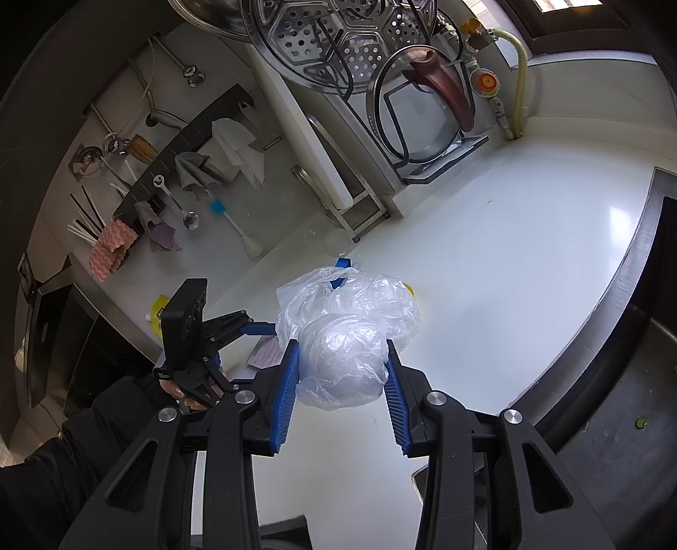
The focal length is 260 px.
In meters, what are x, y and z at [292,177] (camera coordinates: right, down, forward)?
(-0.116, -0.270, 0.587)

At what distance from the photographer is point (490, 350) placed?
167 mm

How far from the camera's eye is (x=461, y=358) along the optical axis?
0.586 feet

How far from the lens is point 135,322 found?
0.637 m

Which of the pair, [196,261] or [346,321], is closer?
[346,321]

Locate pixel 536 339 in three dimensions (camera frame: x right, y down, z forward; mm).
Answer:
(140, 36, 145)

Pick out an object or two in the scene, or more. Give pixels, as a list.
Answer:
- dark sink (614, 360)

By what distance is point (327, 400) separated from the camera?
0.107 metres

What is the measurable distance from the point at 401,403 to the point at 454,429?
0.022 meters

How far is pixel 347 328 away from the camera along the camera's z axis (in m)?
0.107

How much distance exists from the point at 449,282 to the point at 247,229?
52.6cm

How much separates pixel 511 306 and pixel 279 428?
193mm

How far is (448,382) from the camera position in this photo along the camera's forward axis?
17.2cm

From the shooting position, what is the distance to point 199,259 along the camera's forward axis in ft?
2.032

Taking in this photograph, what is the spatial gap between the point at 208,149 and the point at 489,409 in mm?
674

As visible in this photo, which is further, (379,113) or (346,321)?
(379,113)

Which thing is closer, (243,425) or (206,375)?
(243,425)

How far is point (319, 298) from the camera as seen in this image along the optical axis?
141mm
